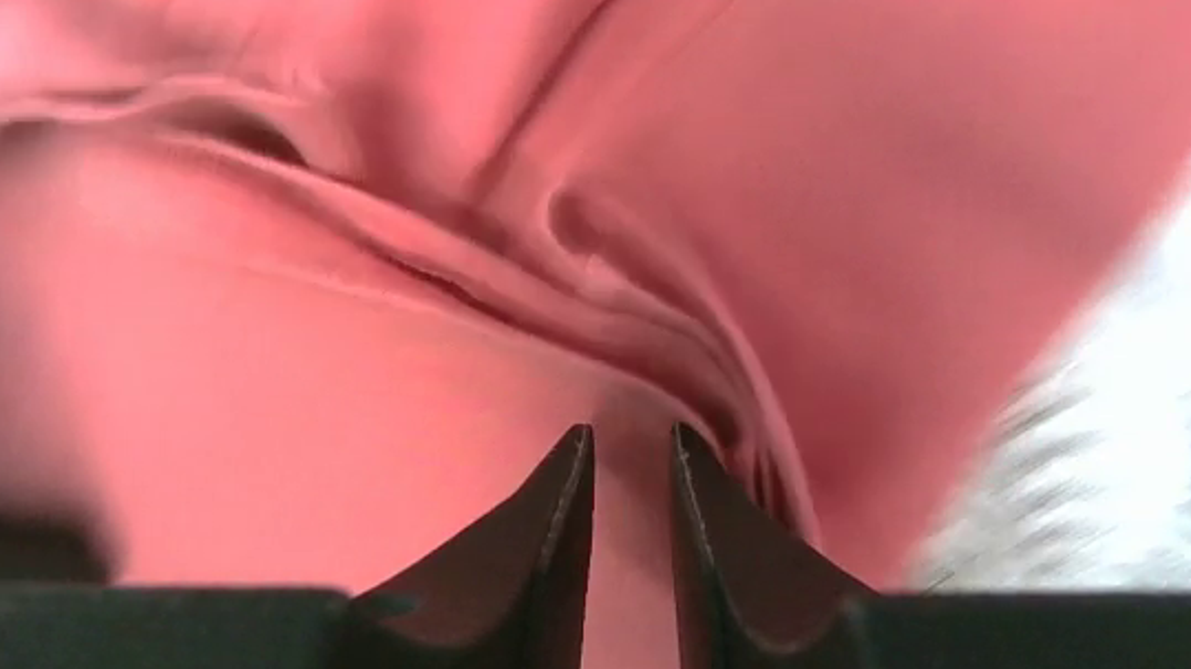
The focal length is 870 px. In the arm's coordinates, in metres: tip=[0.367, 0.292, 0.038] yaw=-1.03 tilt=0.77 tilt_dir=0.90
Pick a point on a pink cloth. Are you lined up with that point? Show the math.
Pink cloth: pixel (747, 115)
Spot straight below the gripper: (676, 407)
Offset right in the picture ≈ 0.013 m
Offset up in the picture ≈ 0.057 m
Picture right, in the arm's axes = (cos(yaw), sin(yaw)) = (cos(-1.03), sin(-1.03)) = (0.515, -0.857)
Picture up, in the arm's axes = (-sin(yaw), cos(yaw)) = (0.857, 0.515)
Move = offset right × picture right + offset up × picture up = 0.013 × (0.515, -0.857) + 0.057 × (0.857, 0.515) = (0.056, 0.018) m
Goal = tip + move = (0.367, 0.292) + (0.056, 0.018) = (0.423, 0.310) m
Length of the move = √(0.056² + 0.018²) = 0.059 m
Lined up (within 0.02 m)? 0.059 ≥ 0.02, so no
